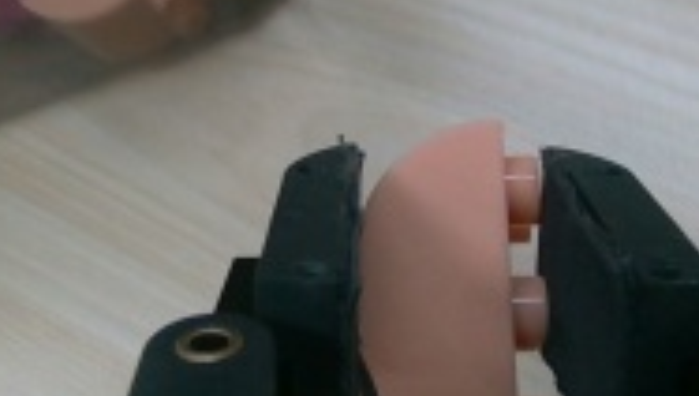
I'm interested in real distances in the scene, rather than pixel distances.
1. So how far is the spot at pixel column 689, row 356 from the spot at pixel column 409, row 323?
approximately 2.9cm
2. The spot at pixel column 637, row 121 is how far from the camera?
approximately 18.9cm
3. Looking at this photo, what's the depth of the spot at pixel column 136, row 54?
approximately 20.8cm
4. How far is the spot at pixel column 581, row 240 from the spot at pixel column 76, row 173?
approximately 15.7cm
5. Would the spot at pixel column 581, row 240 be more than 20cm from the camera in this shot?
no
